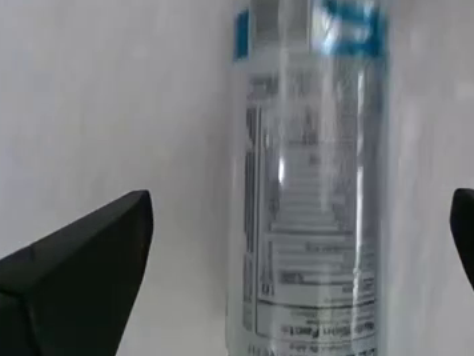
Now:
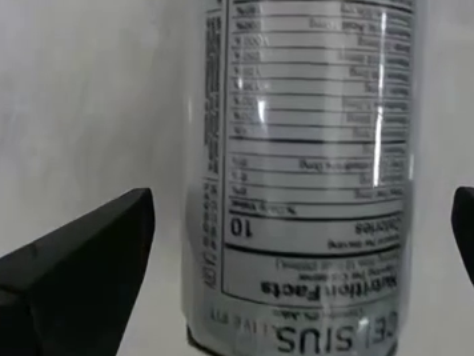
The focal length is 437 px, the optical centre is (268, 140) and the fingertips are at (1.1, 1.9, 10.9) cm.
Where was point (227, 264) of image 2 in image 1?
[259, 314]
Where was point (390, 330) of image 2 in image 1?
out of view
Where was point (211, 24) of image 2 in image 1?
[248, 157]
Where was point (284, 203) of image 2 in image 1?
[296, 273]
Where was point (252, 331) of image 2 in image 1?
out of view
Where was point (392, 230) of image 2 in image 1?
[368, 290]
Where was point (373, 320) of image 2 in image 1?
[357, 353]
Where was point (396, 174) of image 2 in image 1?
[369, 252]
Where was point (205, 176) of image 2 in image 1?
[245, 254]
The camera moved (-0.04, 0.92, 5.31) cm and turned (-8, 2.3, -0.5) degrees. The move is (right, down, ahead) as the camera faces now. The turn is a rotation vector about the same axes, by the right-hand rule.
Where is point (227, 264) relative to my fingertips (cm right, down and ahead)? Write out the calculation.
Same point in image 1: (259, 314)
Lens distortion: small
With the camera's turn undone = (259, 314) rotated by (8, -2.3, 0.5) degrees = (241, 247)
Parallax in y = 247 − 264 = -17 px
Pixels from centre = 247 − 140 = 107 px
Depth = (focal length × move down − pixels from centre × move ahead) ÷ parallax = (437 × 0.92 − 107 × 5.31) ÷ (-17) = (402.04 − 568.17) ÷ (-17) = -166.13 ÷ (-17) = 9.8 cm
Right of the camera = (x − centre x) × depth ÷ focal length = (227 − 268) × 9.8 ÷ 437 = -0.9 cm
Down from the camera = (y − centre y) × depth ÷ focal length = (264 − 140) × 9.8 ÷ 437 = 2.8 cm
Offset = (right, down, depth) − fingertips = (-0.9, 2.8, 9.8) − (1.1, 1.9, 10.9) = (-2.0, 0.9, -1.1) cm
Would the fingertips close on that exact spot? yes
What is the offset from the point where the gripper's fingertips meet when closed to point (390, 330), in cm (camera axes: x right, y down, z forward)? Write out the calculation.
Same point in image 1: out of view, so can't triangulate
Estimated depth ≈ 9.3 cm
Right of the camera = (x − centre x) × depth ÷ focal length = (390 − 268) × 9.3 ÷ 437 = 2.6 cm
Down from the camera = (y − centre y) × depth ÷ focal length = (330 − 140) × 9.3 ÷ 437 = 4.0 cm
Offset = (right, down, depth) − fingertips = (2.6, 4.0, 9.3) − (1.1, 1.9, 10.9) = (1.5, 2.1, -1.6) cm
Would the fingertips close on that exact spot? maybe
